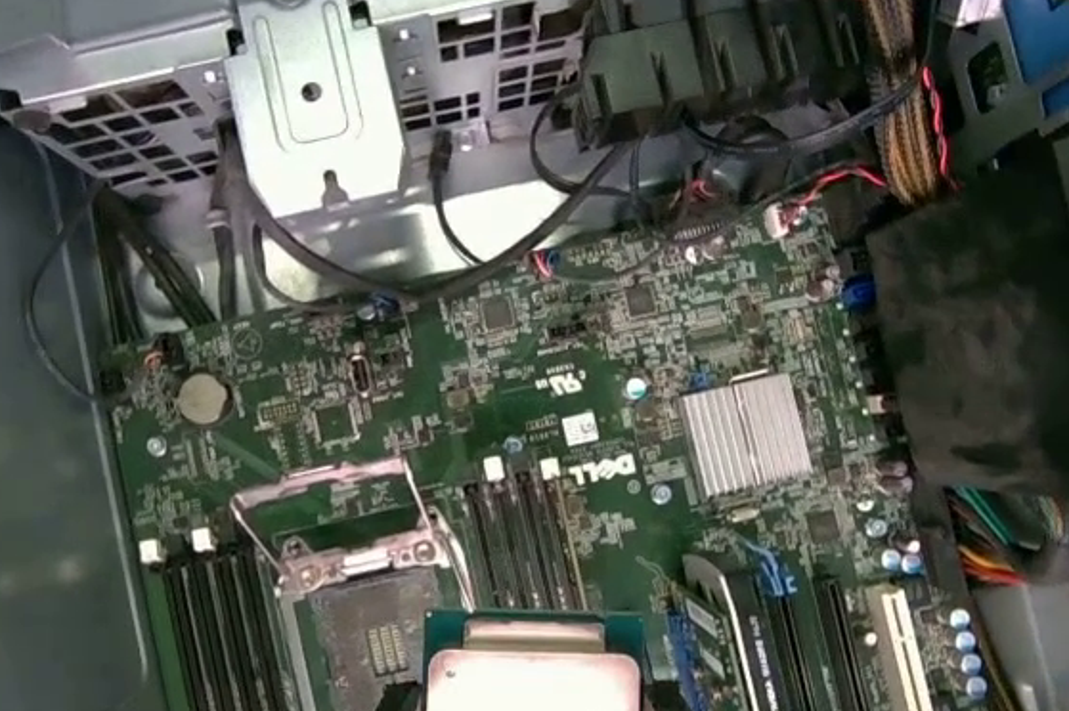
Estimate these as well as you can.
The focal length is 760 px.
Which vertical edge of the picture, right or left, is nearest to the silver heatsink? right
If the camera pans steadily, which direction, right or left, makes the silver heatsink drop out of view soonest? left
